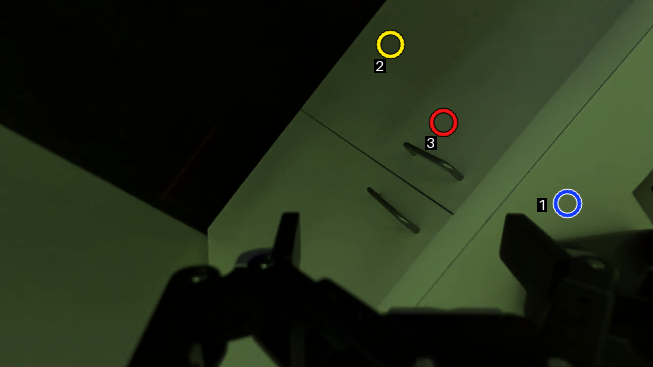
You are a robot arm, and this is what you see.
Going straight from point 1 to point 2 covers 622 mm.
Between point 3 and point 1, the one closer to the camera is point 1.
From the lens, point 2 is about 876 mm away.
